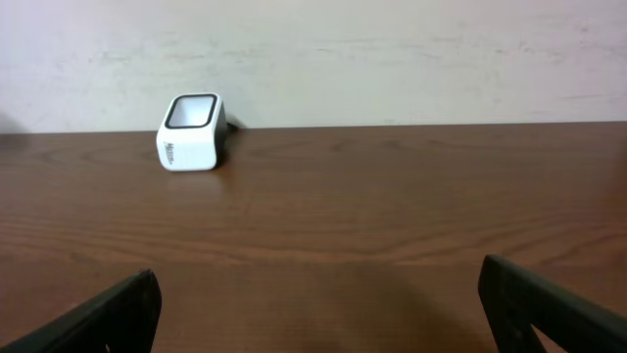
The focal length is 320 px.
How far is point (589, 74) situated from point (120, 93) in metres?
0.83

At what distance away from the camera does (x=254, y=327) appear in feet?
0.86

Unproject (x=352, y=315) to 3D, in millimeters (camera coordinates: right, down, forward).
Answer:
(35, 117, 265)

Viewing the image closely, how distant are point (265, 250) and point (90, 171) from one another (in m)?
0.35

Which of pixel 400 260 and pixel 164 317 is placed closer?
pixel 164 317

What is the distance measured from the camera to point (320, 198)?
0.41 meters

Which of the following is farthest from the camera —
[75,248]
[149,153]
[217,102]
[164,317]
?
[149,153]

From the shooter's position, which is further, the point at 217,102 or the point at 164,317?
the point at 217,102

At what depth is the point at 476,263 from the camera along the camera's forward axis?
306 mm

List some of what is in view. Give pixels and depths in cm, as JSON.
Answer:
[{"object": "wall", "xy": [393, 59], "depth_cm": 53.9}]

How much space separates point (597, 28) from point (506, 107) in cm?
16.6

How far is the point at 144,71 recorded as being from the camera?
0.56 meters

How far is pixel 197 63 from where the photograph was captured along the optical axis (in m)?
0.55

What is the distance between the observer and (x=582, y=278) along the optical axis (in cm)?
28.3

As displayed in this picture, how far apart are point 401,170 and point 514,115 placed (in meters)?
0.29

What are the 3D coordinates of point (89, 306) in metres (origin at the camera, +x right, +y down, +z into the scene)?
(-0.051, 0.030, 0.073)

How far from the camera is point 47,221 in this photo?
1.301 ft

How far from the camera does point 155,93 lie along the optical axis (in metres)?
0.58
